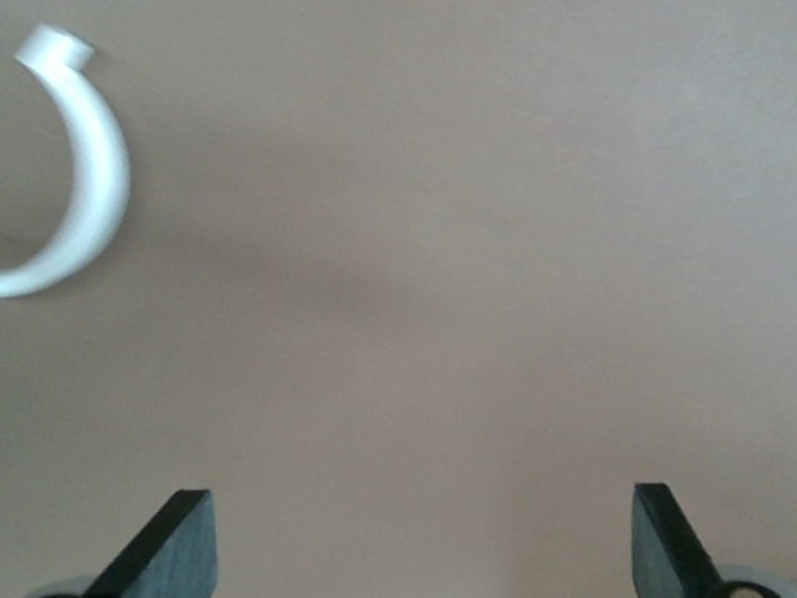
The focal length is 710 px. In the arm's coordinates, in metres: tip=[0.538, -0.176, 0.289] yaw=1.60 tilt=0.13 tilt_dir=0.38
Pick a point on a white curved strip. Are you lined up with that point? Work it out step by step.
White curved strip: at (50, 53)
Spot straight below the gripper: (434, 232)
Error right in the picture ≈ -0.224 m
Error up in the picture ≈ 0.119 m
Picture right, in the arm's axes = (cos(yaw), sin(yaw)) = (cos(1.60), sin(1.60)) = (-0.029, 1.000)
Picture up, in the arm's axes = (-sin(yaw), cos(yaw)) = (-1.000, -0.029)
Move = error right × picture right + error up × picture up = -0.224 × (-0.029, 1.000) + 0.119 × (-1.000, -0.029) = (-0.113, -0.227) m
New position = tip + move = (0.538, -0.176) + (-0.113, -0.227) = (0.425, -0.403) m
Length of the move = √((-0.113)² + (-0.227)²) = 0.254 m
Lined up (within 0.02 m)? 0.254 ≥ 0.02, so no
